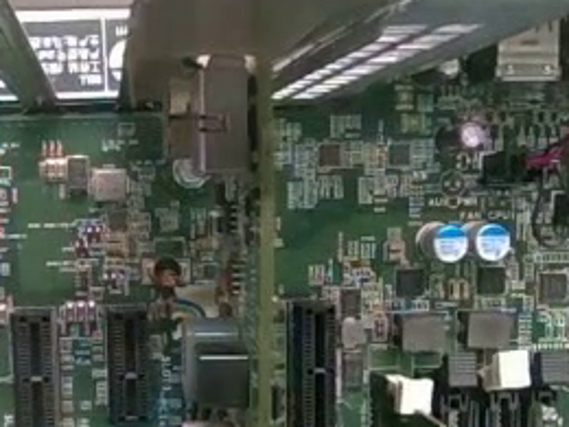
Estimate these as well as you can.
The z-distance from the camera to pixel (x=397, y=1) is 0.09 meters.
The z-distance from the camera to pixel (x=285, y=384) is 0.20 meters.
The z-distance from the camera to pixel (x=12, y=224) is 0.18 meters.
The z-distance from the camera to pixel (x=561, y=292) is 0.21 meters.
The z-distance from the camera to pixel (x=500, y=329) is 0.20 meters.
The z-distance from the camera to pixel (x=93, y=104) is 0.19 meters.
